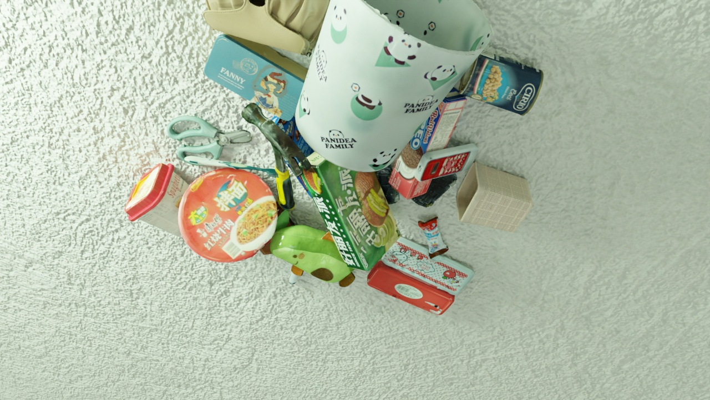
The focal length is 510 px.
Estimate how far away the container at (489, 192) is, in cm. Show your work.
Edges: (458, 188), (529, 212)
Actual size ≈ 13.7 cm
Apparent size = sqrt((529 - 458)^2 + (212 - 188)^2) = 75 px
Distance from the camera = focal length * actual size / apparent size = 510 * 13.7 / 75 = 93.2 cm
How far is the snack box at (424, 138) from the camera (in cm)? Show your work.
Edges: (454, 88), (405, 199)
Actual size ≈ 21.1 cm
Apparent size = sqrt((454 - 405)^2 + (199 - 88)^2) = 121 px
Distance from the camera = focal length * actual size / apparent size = 510 * 21.1 / 121 = 88.9 cm
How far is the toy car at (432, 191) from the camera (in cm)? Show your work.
Edges: (419, 205), (452, 174)
Actual size ≈ 8.7 cm
Apparent size = sqrt((452 - 419)^2 + (205 - 174)^2) = 45 px
Distance from the camera = focal length * actual size / apparent size = 510 * 8.7 / 45 = 98.6 cm
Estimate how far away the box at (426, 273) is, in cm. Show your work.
Edges: (382, 257), (459, 292)
Actual size ≈ 18.9 cm
Apparent size = sqrt((459 - 382)^2 + (292 - 257)^2) = 85 px
Distance from the camera = focal length * actual size / apparent size = 510 * 18.9 / 85 = 113.4 cm
